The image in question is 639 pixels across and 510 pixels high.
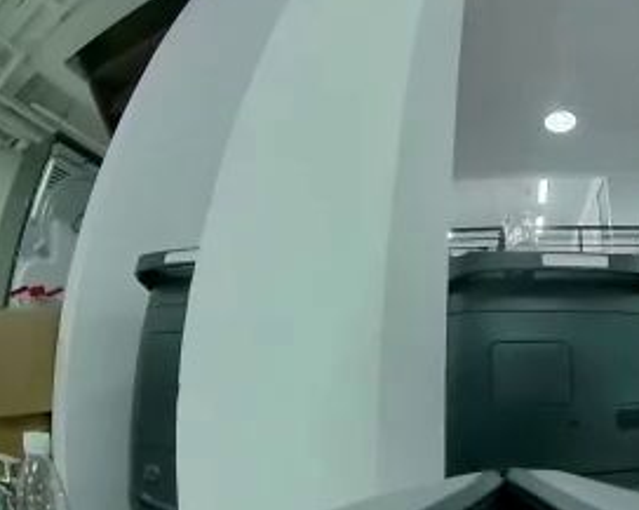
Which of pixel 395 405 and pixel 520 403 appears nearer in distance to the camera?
pixel 395 405

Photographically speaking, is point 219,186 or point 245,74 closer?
point 219,186

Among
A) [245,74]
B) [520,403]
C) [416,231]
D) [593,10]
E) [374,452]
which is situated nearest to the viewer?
[374,452]

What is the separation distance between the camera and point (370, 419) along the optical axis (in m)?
0.246

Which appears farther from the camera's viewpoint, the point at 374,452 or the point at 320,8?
the point at 320,8

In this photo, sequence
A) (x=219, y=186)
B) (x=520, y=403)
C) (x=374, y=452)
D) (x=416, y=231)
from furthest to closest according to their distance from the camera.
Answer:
(x=520, y=403) → (x=219, y=186) → (x=416, y=231) → (x=374, y=452)

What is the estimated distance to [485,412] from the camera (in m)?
0.556

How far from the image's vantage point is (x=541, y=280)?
57.3 cm

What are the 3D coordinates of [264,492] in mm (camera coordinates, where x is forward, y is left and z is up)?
(272, 59, -186)

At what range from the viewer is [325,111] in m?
0.375

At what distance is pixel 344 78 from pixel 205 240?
0.216 metres

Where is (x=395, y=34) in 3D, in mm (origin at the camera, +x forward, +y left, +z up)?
(379, -65, 250)

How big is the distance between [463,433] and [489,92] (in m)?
6.433

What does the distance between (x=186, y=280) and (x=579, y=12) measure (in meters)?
5.878

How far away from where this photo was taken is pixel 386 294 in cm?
27.5

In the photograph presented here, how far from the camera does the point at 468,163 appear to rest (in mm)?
6815

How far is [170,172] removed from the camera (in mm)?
1114

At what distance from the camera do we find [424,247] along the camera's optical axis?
0.376 m

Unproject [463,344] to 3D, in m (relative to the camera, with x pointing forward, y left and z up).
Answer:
(0.626, -0.264, -0.171)

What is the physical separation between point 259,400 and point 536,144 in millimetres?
7322

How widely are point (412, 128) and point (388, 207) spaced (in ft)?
0.356

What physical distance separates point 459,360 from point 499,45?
5.913 m

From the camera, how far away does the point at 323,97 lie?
38.5 cm
